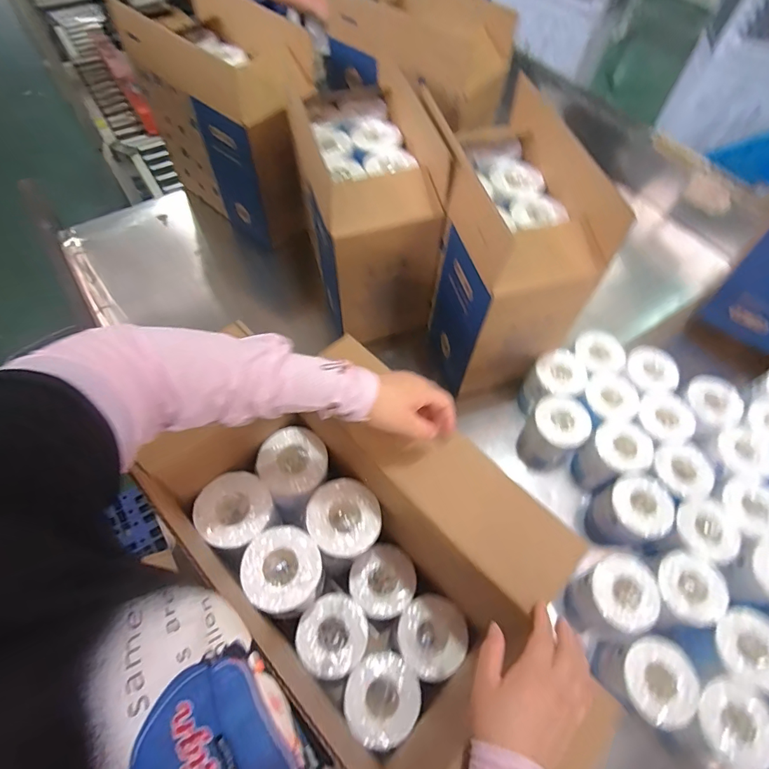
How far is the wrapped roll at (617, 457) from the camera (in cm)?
82.2
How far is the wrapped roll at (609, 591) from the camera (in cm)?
70.9
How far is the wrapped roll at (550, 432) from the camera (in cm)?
84.7
